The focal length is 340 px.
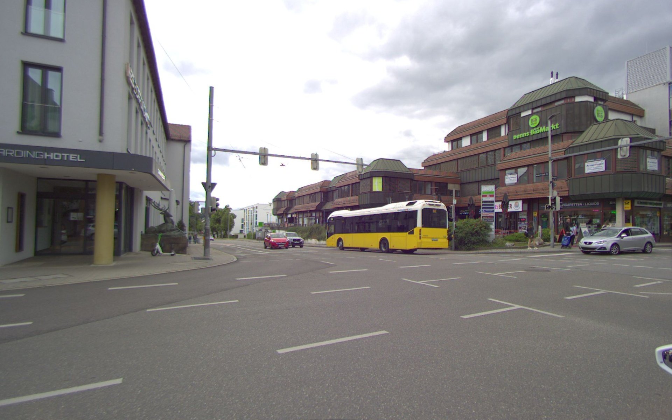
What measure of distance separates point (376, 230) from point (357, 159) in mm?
5059

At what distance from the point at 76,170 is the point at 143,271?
454 cm

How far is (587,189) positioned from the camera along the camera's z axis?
26.8 metres

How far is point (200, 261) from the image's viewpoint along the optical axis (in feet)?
48.4

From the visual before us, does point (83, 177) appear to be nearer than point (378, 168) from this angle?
Yes

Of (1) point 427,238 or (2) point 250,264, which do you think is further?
(1) point 427,238

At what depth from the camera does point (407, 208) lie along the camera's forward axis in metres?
21.8

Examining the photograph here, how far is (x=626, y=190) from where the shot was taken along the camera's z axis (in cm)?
2544

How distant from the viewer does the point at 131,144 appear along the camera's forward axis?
1617cm

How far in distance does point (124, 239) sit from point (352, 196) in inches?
1369

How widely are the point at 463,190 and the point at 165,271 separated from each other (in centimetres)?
4280

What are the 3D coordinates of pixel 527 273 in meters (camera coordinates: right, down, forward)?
(5.61, 1.73, 10.22)

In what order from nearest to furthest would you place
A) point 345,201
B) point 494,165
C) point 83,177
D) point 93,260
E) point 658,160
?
1. point 93,260
2. point 83,177
3. point 658,160
4. point 494,165
5. point 345,201

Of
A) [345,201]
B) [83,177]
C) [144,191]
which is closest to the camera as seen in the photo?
[83,177]

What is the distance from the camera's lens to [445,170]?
158ft

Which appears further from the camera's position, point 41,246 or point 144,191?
point 144,191

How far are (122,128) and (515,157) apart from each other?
1303 inches

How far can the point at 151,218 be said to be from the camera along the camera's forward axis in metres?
26.3

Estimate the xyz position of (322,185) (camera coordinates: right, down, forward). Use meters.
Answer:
(-2.88, -4.64, 61.87)

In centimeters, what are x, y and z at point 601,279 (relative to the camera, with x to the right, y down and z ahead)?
(686, 168, 897)

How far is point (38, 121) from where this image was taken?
11846mm

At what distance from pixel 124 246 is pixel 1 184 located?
5463 millimetres

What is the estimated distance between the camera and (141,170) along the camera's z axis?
12.1 metres
